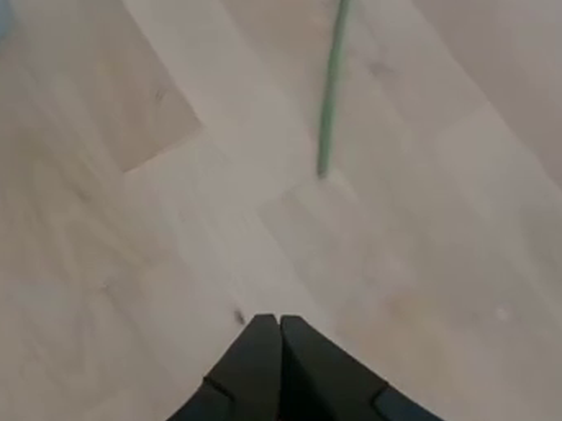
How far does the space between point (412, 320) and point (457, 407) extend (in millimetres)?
44

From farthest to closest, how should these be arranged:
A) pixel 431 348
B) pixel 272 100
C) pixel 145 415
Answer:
pixel 272 100
pixel 431 348
pixel 145 415

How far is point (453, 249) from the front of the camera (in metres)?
0.27

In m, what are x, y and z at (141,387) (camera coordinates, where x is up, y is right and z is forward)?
(-0.080, -0.063, 0.230)

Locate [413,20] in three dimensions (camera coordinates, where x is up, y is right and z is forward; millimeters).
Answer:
(106, 73, 312)

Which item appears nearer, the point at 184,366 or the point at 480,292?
the point at 184,366

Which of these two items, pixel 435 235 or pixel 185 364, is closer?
pixel 185 364

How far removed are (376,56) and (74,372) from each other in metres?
0.23

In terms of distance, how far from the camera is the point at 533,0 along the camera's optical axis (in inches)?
12.83

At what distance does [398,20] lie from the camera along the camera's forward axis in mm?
311

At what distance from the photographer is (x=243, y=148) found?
0.27 meters

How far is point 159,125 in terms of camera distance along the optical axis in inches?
10.70

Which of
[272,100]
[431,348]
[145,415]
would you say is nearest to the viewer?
[145,415]

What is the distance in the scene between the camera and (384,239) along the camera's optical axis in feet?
0.88

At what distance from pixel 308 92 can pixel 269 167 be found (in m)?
0.05

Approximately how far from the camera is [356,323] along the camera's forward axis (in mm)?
253

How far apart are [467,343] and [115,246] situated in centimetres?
17.5

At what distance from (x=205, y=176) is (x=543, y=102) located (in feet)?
0.62

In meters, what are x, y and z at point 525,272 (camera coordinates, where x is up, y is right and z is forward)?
(-0.031, 0.120, 0.272)

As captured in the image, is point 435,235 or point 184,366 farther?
point 435,235

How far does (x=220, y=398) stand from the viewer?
0.218 ft

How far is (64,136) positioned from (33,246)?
0.06 meters

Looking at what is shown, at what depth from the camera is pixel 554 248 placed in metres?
0.28
